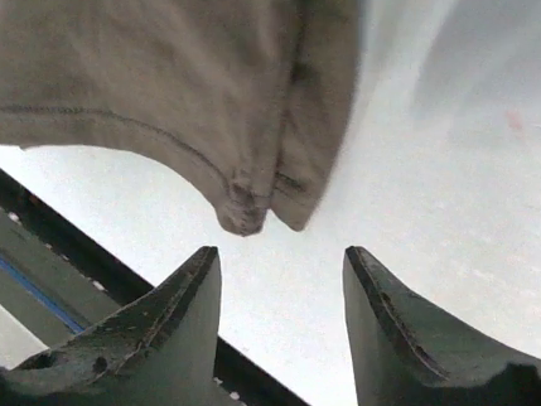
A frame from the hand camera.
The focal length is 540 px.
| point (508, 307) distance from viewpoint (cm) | 17 |
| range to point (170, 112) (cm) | 20 |
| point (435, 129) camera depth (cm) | 15 |
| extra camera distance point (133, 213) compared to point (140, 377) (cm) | 20 |
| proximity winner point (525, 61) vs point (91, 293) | point (525, 61) |
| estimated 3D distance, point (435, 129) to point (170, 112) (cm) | 10 |
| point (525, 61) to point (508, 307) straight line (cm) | 8 |
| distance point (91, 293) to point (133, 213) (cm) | 9 |
